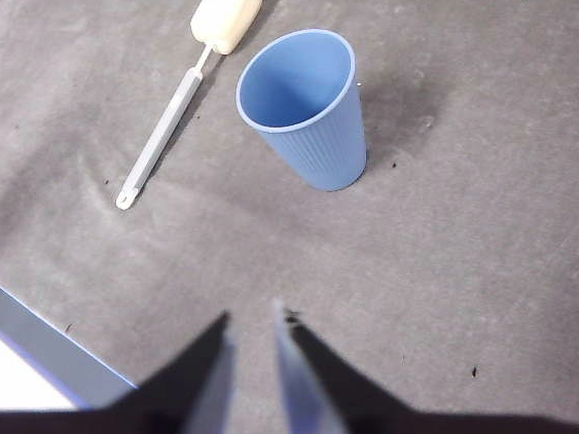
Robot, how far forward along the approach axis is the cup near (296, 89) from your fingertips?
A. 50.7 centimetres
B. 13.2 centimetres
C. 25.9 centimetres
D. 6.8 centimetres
C.
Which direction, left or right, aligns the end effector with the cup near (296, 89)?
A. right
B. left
A.
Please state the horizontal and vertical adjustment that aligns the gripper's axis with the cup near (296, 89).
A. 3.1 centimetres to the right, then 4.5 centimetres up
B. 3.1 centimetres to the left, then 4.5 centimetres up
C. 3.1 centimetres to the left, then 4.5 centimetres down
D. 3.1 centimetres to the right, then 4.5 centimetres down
A.
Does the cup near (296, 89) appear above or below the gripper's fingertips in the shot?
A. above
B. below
A.
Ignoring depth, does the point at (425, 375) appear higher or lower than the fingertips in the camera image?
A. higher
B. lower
B.
